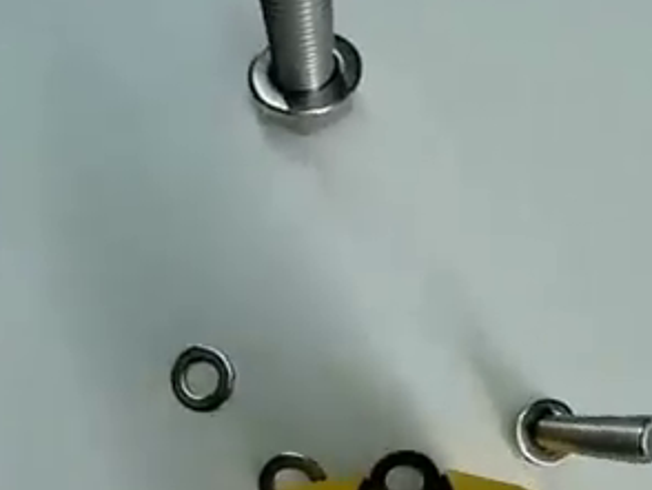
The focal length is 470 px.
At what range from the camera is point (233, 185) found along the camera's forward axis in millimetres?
154

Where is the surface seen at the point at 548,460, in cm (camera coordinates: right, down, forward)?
(6.6, 6.5, 11.9)

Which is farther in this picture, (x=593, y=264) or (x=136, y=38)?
(x=136, y=38)

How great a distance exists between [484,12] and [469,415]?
166 mm

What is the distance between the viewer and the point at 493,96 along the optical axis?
0.535 ft

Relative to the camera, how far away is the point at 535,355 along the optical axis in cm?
13.1

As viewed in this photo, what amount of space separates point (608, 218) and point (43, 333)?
20.6 cm

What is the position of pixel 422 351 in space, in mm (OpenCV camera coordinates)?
(28, 32, 134)

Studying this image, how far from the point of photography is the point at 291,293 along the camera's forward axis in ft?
0.46

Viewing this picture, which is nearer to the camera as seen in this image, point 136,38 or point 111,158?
point 111,158

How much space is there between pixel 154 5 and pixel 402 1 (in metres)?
0.12

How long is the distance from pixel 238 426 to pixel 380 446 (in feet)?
0.14

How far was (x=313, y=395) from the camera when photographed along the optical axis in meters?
0.13

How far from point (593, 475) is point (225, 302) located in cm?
13.0

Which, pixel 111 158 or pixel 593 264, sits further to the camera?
pixel 111 158

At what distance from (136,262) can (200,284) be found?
25 mm

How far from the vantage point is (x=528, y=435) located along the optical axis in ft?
0.40

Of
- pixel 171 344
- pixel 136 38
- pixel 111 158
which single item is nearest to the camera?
pixel 171 344

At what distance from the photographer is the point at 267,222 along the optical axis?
0.490ft

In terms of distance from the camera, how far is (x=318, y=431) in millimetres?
128

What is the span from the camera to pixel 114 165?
0.525ft

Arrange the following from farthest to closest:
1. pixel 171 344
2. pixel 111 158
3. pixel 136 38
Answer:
pixel 136 38 > pixel 111 158 > pixel 171 344

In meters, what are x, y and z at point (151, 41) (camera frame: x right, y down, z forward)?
(-0.078, -0.089, 0.180)
